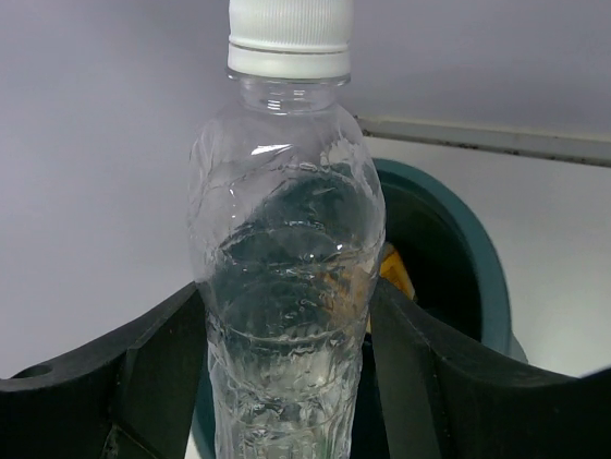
**Could you estimate how far the spot at <257, 35> is from the camera?**
Roughly 10.7 centimeters from the viewpoint.

**Say the depth of the spot at <188, 377>.**
12.7 centimeters or so.

**Seen from the camera, which is farther off, the spot at <557, 348> or the spot at <162, 417>?**
The spot at <557, 348> is farther.

**Find the distance between the spot at <185, 336> and the camera.**
Estimated at 12.3 centimeters.

**I'd like to know which is nearer the camera: the spot at <536, 204> or the spot at <210, 244>.**
Should be the spot at <210, 244>.

